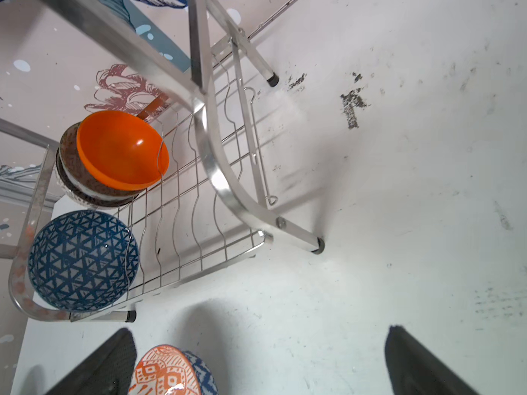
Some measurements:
From the end effector fingertips to the orange bowl located at (x=122, y=148) it is 34.9cm.
